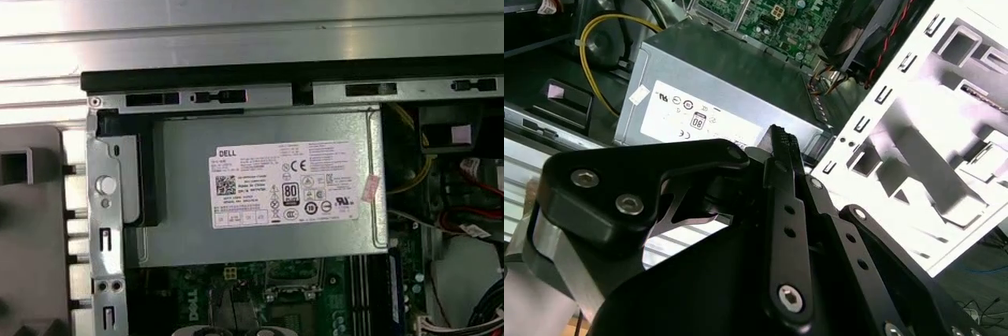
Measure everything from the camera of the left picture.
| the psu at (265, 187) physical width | 9 centimeters |
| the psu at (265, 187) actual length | 15 centimeters |
